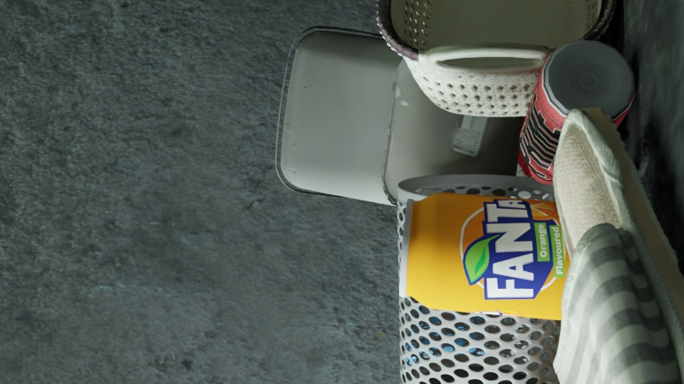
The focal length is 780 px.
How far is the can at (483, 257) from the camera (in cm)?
53.0
